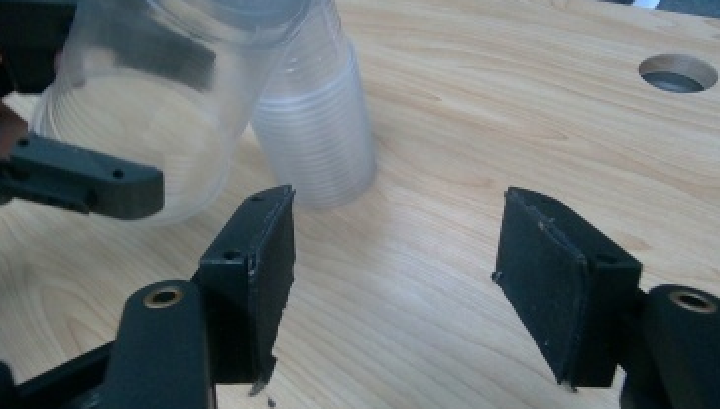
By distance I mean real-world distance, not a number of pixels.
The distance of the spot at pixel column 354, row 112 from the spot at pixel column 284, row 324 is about 12.5 cm.
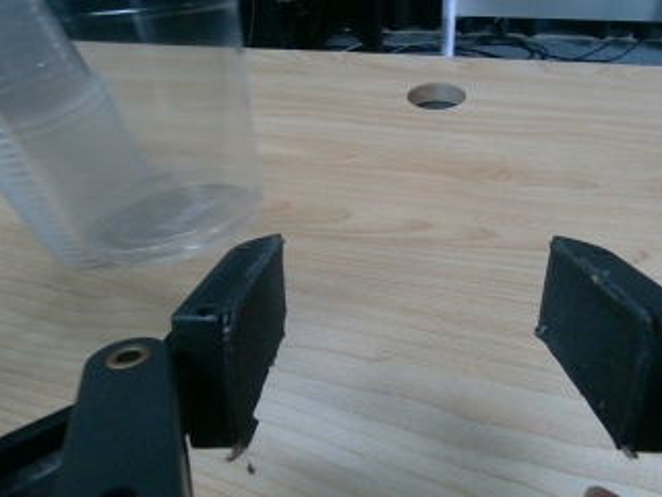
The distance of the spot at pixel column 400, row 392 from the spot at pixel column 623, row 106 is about 30.0 cm.
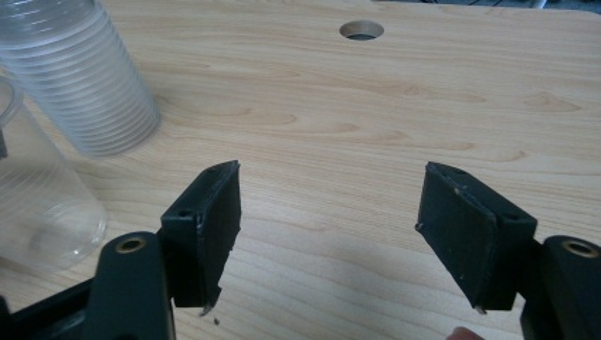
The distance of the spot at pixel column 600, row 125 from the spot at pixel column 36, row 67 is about 38.0 cm.
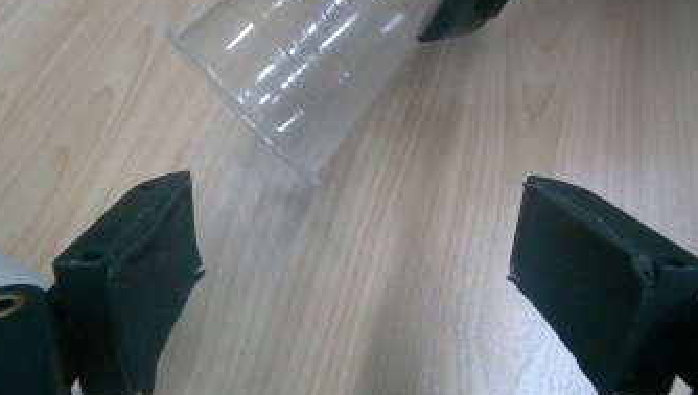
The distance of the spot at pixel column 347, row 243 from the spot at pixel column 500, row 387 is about 7.5 cm.
